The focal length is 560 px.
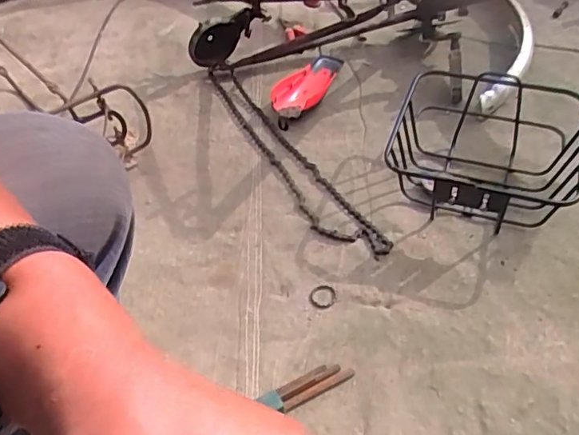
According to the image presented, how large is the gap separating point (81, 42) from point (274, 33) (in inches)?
17.14

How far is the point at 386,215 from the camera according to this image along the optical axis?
851 mm

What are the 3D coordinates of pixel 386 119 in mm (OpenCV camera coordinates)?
(169, -171, 970)

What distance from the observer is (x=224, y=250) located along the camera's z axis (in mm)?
843

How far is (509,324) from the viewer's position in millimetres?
713

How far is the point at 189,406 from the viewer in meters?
0.18

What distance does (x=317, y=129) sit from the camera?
0.99 metres

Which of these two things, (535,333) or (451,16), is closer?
(535,333)

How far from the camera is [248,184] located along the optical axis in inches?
36.51

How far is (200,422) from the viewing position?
0.18 meters

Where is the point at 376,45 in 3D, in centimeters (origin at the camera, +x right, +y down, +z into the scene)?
(18.0, -35.4, 114.6)

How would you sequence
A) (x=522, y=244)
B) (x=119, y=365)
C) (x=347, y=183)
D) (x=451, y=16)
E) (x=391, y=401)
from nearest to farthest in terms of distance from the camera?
(x=119, y=365) → (x=391, y=401) → (x=522, y=244) → (x=347, y=183) → (x=451, y=16)

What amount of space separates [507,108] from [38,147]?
0.81 m

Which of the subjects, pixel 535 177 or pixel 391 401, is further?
pixel 535 177

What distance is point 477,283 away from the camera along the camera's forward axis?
757 millimetres

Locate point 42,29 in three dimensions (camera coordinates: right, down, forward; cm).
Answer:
(-57.5, -43.9, 130.5)

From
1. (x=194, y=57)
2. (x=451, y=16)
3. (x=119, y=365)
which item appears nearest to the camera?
(x=119, y=365)

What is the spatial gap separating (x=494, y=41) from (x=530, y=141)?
0.26 m

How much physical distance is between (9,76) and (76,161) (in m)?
0.95

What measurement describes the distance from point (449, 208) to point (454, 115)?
0.19 m

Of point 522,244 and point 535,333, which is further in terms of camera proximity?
point 522,244

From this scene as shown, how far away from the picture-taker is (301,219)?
2.859ft

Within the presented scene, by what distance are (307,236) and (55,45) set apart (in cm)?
80.8
